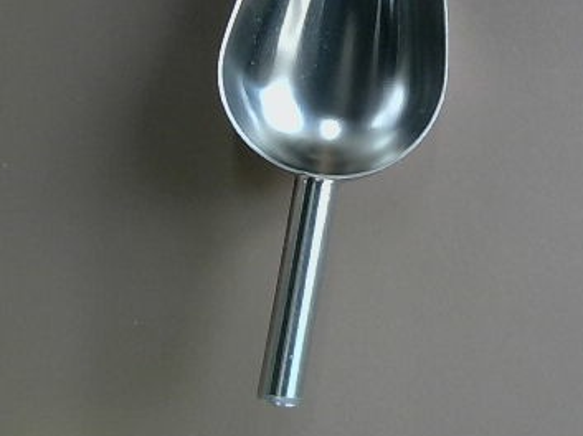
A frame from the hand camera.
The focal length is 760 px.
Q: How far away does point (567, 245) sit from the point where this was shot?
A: I'd say 35.5 centimetres.
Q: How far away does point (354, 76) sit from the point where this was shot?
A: I'd say 32.6 centimetres.
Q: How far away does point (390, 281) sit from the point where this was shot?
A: I'd say 36.7 centimetres.
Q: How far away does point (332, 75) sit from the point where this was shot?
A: I'd say 32.6 centimetres.
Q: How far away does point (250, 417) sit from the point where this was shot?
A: I'd say 38.2 centimetres.
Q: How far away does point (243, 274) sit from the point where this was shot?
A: I'd say 37.5 centimetres.
